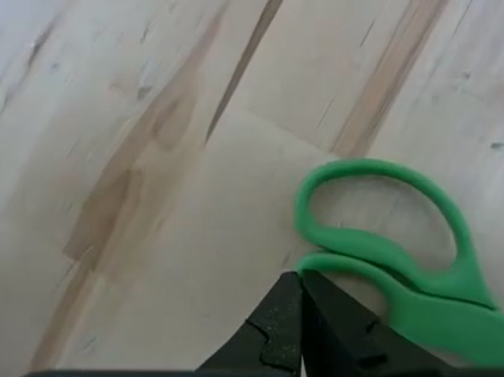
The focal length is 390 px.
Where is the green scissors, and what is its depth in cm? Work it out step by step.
Pixel: (445, 316)
Opposite edges: (301, 186), (497, 307)
Size in pixels = sqrt((497 - 301)^2 + (307 - 186)^2) = 230 px
Real size ≈ 6.8 cm
Depth = focal length * real size / size in pixels = 390 * 6.8 / 230 = 11.5 cm
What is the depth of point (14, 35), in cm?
11.1
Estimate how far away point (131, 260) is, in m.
0.11
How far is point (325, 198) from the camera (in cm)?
11.6
